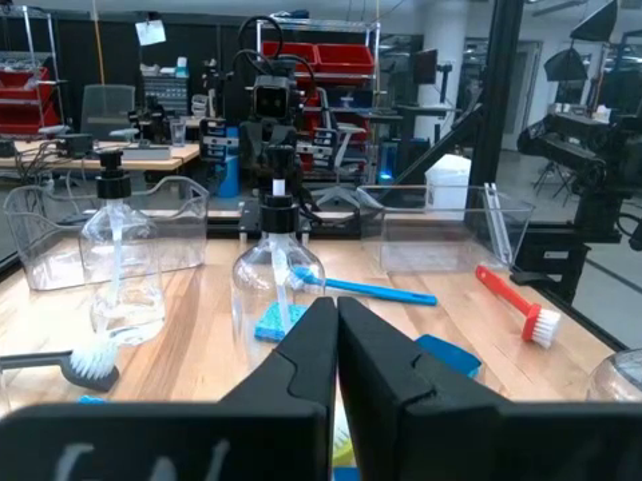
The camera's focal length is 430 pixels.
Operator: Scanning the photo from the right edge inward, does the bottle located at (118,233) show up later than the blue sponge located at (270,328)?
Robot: Yes.
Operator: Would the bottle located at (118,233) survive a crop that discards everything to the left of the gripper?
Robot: No.
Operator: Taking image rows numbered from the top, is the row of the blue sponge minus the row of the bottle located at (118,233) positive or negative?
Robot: Positive.
